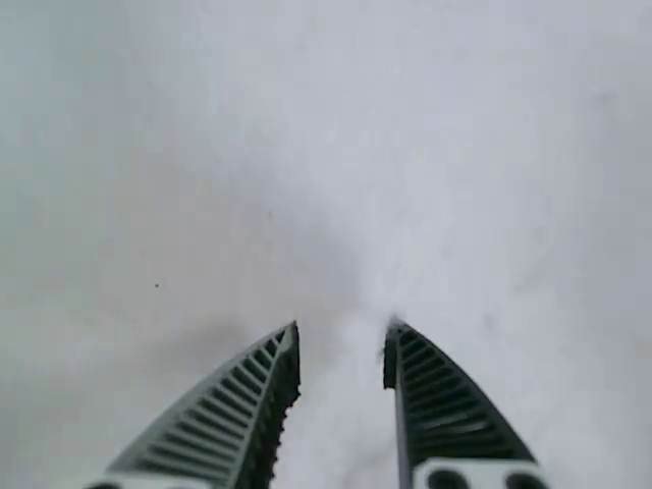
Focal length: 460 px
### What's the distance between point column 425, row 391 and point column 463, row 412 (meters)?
0.009

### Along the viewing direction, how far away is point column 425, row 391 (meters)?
0.100

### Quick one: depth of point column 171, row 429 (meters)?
0.091

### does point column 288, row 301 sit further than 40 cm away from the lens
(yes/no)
No.

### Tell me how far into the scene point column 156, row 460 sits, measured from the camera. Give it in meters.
0.083

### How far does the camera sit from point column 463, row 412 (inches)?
3.7

